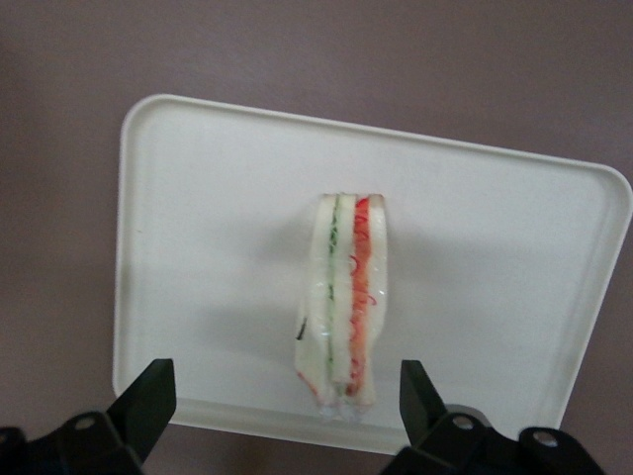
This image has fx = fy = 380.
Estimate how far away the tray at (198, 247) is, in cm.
30.6
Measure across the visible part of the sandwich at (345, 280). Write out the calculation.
Physical span ~ 17.6 cm
Edge pixels: (327, 414), (357, 196)
Apparent span = sqrt((357 - 327)**2 + (414 - 196)**2) = 220 px
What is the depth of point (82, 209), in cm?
29.7
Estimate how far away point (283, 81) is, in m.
0.28
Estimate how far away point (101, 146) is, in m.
0.29
